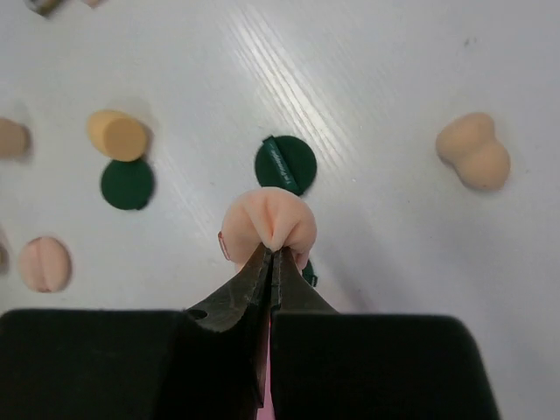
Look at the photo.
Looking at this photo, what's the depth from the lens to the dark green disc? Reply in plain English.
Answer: I'd estimate 27.9cm.
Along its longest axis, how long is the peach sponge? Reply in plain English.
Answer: I'd put the peach sponge at 5.5cm.
